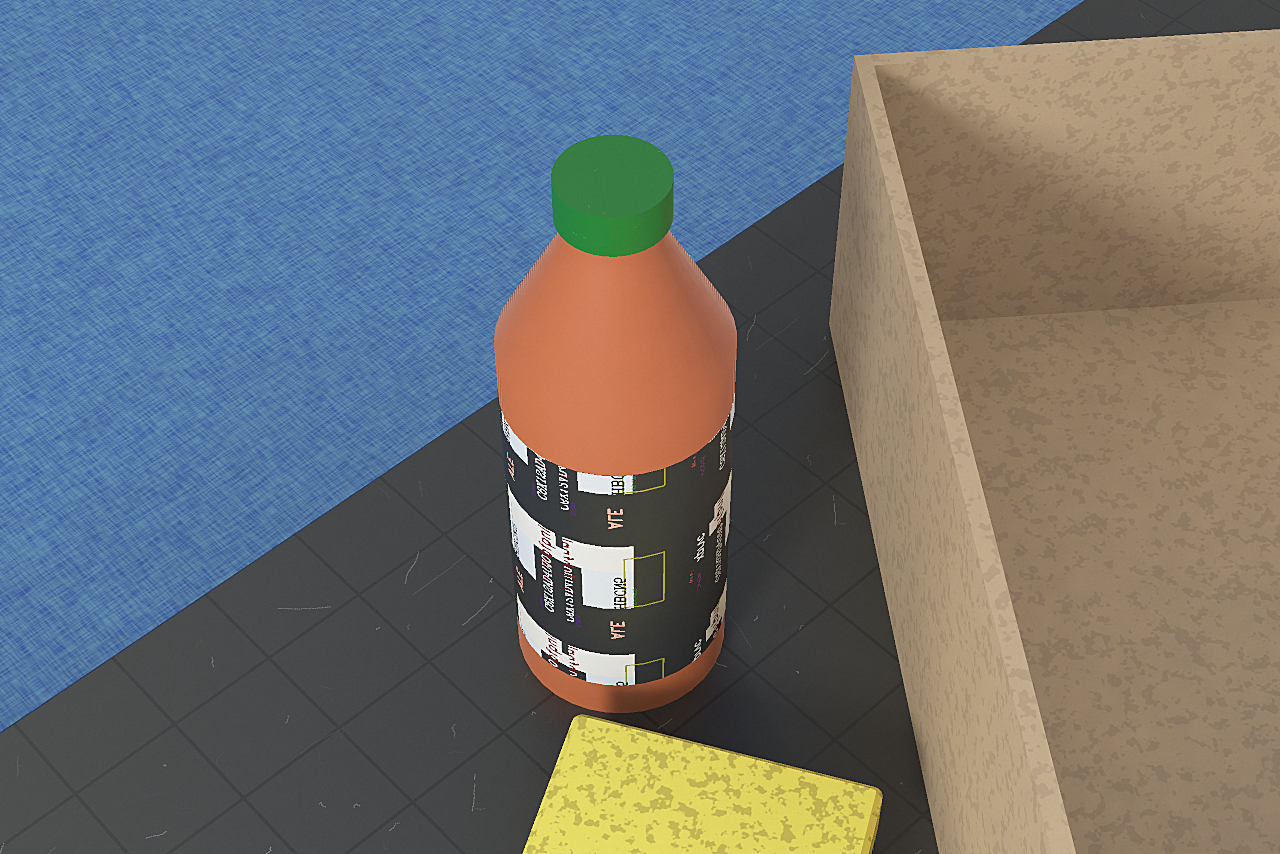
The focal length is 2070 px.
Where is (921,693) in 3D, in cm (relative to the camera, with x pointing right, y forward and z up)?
(8.2, 60.2, -7.8)

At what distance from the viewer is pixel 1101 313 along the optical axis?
729 millimetres

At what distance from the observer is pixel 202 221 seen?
67.95 inches

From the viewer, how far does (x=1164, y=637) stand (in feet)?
2.093

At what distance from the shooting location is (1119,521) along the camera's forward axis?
0.668m

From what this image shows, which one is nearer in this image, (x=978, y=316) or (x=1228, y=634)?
(x=1228, y=634)

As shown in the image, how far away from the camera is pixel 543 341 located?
1.719 feet

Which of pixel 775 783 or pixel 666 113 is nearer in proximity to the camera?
pixel 775 783

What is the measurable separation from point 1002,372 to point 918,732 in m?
0.153

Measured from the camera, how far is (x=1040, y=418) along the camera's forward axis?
69.7 centimetres

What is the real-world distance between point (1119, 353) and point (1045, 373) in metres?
0.028

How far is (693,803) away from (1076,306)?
10.01 inches

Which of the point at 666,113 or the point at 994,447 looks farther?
the point at 666,113

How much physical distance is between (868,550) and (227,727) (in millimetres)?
208

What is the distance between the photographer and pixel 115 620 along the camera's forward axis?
4.785ft

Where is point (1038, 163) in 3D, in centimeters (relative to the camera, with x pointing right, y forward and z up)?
(13.0, 67.4, 8.6)

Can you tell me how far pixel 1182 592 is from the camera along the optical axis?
2.130 ft
